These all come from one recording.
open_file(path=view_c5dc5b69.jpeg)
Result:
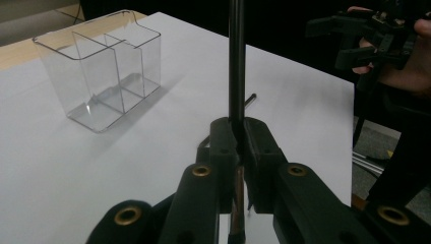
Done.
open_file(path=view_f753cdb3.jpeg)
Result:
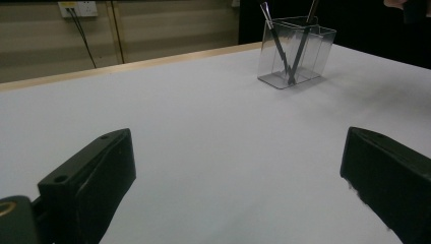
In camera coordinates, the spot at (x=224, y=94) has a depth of 349 millimeters.
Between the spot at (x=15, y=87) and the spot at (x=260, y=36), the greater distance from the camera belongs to the spot at (x=260, y=36).
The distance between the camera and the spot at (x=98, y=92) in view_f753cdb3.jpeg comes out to 336 millimeters.
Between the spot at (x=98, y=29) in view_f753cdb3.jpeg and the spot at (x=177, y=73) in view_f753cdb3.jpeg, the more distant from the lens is the spot at (x=98, y=29) in view_f753cdb3.jpeg.
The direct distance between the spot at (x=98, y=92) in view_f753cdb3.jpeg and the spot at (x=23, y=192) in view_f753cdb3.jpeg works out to 185 millimeters.
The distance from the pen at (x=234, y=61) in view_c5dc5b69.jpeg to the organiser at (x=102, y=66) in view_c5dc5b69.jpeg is 188 millimeters.
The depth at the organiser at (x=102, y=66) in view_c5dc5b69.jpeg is 225 millimeters.
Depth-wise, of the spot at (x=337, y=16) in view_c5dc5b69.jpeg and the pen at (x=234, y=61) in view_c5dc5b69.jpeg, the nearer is the pen at (x=234, y=61) in view_c5dc5b69.jpeg.
